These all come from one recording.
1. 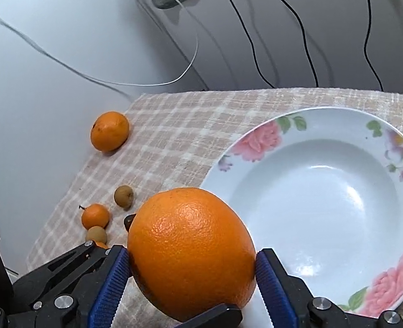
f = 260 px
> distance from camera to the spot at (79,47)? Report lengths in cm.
Around 42.2 centimeters
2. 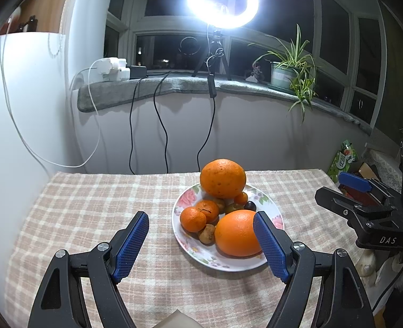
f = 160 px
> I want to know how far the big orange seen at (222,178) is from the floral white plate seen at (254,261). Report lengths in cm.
Around 12.6 centimeters
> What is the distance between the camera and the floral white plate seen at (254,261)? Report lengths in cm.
Around 17.4 centimeters
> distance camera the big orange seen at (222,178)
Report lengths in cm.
Around 23.5 centimeters
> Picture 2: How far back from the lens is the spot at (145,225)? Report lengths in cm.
Around 10.5 centimeters
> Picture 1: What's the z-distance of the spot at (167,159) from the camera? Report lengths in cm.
Around 31.8 centimeters
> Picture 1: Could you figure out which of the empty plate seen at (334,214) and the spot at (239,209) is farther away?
The spot at (239,209)
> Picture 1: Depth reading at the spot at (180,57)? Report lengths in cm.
Around 59.5 centimeters
